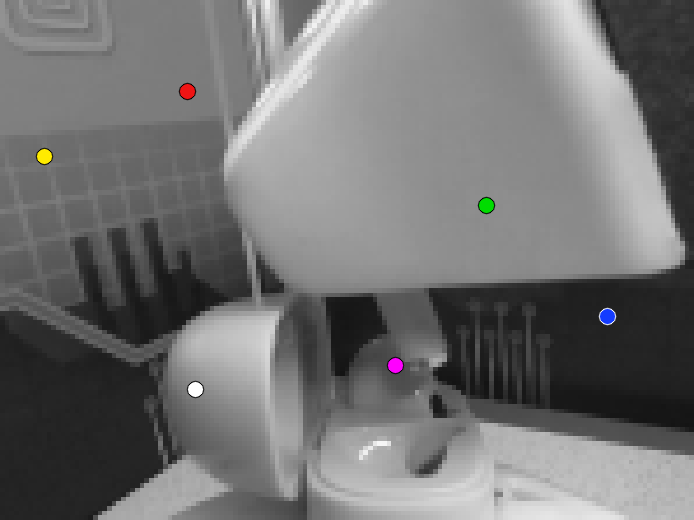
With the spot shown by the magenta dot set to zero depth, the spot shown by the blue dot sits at 586 millimetres.
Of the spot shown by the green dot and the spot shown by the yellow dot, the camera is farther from the spot shown by the yellow dot.
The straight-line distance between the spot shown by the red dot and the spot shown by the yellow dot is 202 millimetres.
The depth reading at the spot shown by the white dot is 59 millimetres.
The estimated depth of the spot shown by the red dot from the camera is 737 millimetres.
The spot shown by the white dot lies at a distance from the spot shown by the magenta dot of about 29 millimetres.
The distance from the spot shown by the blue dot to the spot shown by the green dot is 687 millimetres.
